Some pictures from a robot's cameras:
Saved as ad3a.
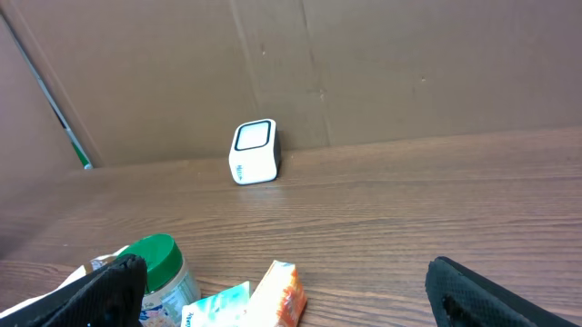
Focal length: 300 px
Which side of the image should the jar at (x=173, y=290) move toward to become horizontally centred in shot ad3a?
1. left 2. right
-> 2.
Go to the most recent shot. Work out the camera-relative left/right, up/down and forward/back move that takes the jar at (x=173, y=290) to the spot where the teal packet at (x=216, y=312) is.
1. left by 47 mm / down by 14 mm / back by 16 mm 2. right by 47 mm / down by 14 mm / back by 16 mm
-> 2.
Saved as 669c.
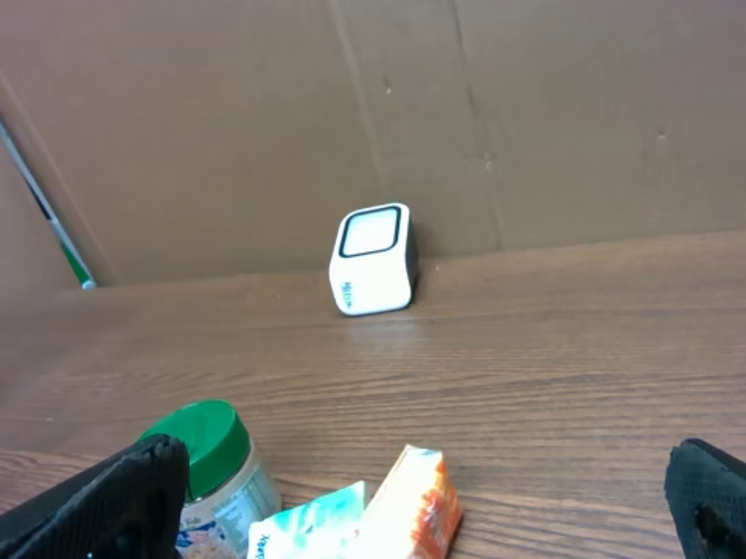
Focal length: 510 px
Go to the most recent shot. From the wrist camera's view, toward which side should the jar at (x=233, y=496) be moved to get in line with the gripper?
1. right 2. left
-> 1.
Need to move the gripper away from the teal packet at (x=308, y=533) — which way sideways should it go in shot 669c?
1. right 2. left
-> 1.
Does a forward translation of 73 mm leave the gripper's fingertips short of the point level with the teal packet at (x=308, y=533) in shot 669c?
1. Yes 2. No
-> 1.
